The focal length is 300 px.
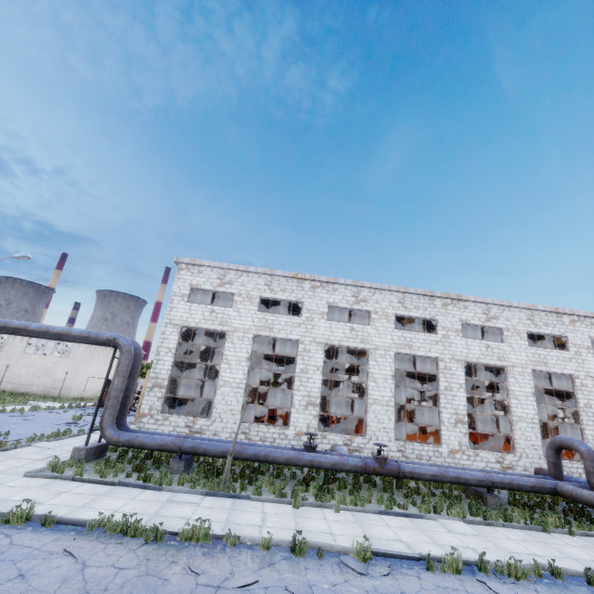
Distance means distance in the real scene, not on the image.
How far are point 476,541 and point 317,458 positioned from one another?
5.87 m

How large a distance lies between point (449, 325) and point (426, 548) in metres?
14.2

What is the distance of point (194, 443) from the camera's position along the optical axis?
1255cm

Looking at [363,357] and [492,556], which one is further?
[363,357]

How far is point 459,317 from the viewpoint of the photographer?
19922mm

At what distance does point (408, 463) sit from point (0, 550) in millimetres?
13918

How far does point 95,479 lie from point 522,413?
2225 centimetres

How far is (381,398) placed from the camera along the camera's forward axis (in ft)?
58.8

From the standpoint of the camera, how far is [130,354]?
13.5 meters

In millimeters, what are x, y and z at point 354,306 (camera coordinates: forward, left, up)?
(19625, -3772, -644)

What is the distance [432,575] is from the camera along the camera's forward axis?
22.3 ft

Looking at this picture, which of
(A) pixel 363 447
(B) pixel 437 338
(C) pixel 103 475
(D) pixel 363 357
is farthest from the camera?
(D) pixel 363 357

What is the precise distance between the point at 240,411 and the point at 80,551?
1121 centimetres

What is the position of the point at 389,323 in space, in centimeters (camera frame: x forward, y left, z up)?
(1944, -604, -173)

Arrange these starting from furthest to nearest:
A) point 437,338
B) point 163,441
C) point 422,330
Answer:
point 422,330 → point 437,338 → point 163,441

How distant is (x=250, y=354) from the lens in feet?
59.6

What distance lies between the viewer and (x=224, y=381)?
17562 mm

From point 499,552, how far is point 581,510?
8426 millimetres

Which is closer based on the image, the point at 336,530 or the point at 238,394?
the point at 336,530

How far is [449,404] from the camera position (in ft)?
59.4

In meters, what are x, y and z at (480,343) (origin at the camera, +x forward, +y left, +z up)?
(19.45, -12.01, -3.07)

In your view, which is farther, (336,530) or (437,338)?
(437,338)

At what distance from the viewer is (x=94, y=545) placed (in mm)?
6379
